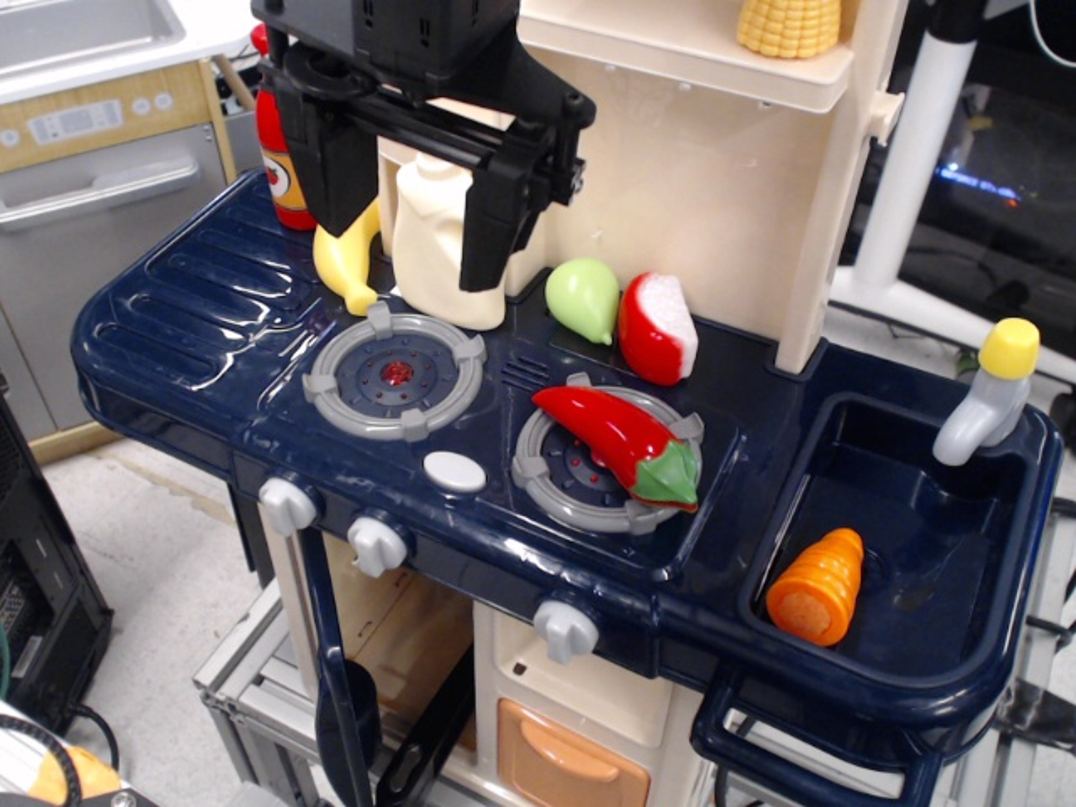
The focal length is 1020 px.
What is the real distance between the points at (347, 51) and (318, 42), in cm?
0.8
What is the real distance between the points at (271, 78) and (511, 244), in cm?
8.2
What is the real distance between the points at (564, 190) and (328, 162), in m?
0.077
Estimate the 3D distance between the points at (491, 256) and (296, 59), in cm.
7.7
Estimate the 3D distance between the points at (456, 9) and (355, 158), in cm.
8.4
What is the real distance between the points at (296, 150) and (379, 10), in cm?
6.2
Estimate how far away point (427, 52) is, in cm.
25.8
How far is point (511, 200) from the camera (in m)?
0.279
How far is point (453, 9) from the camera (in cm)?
25.0
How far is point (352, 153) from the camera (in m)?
0.320
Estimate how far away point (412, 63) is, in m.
0.263
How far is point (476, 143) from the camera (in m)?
0.283
